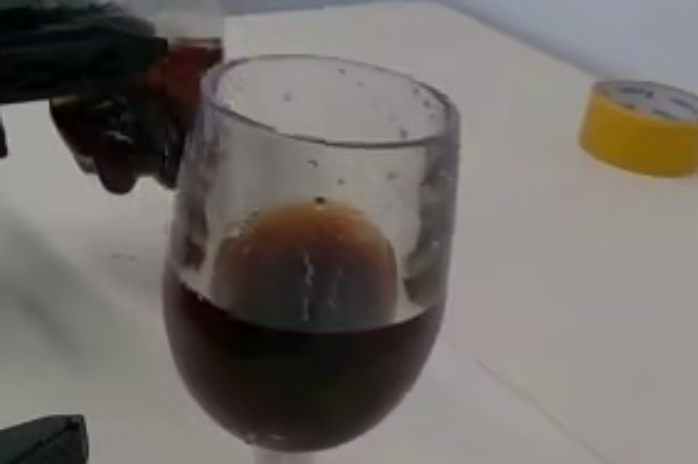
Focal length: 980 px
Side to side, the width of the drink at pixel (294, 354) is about sixty millimetres.
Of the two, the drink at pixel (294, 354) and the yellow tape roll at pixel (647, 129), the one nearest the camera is the drink.
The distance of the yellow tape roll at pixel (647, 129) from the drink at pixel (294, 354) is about five hundred millimetres.
